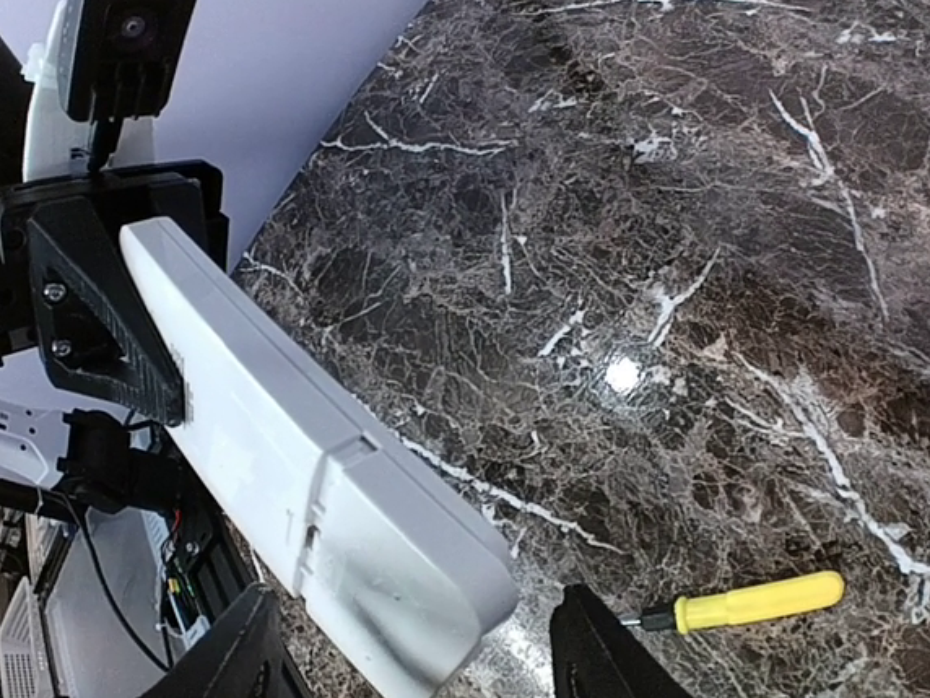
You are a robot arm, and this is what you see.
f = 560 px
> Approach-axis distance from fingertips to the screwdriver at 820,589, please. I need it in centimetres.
Estimated 5.5 cm.
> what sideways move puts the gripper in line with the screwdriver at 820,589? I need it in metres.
Close to 0.178 m right.
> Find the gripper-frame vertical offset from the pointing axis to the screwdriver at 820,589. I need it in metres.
Shift 0.096 m down.
